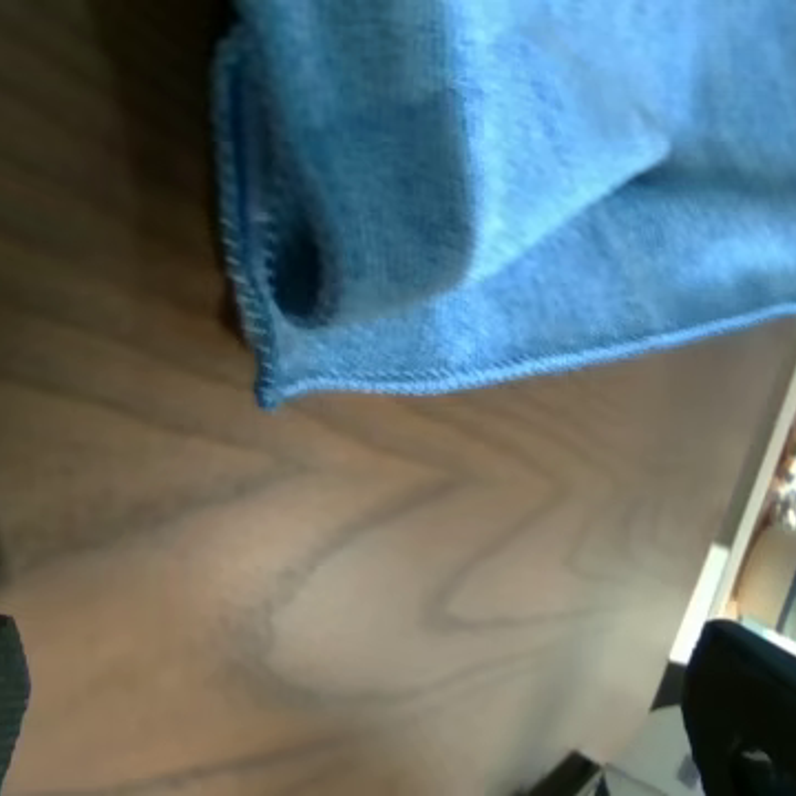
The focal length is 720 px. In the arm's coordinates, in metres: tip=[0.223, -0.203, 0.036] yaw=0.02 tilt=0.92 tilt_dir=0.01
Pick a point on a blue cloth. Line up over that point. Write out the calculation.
Blue cloth: at (551, 184)
Spot straight below the gripper: (113, 518)
Error right in the picture ≈ 0.094 m
Error up in the picture ≈ 0.046 m
Picture right, in the arm's axes = (cos(yaw), sin(yaw)) = (cos(0.02), sin(0.02)) = (1.000, 0.020)
Picture up, in the arm's axes = (-sin(yaw), cos(yaw)) = (-0.020, 1.000)
Move = error right * picture right + error up * picture up = 0.094 * (1.000, 0.020) + 0.046 * (-0.020, 1.000) = (0.093, 0.048) m
Goal = tip + move = (0.223, -0.203) + (0.093, 0.048) = (0.316, -0.155) m
Length of the move = sqrt(0.093^2 + 0.048^2) = 0.105 m
Lined up already (within 0.02 m)? 0.105 >= 0.02, so no
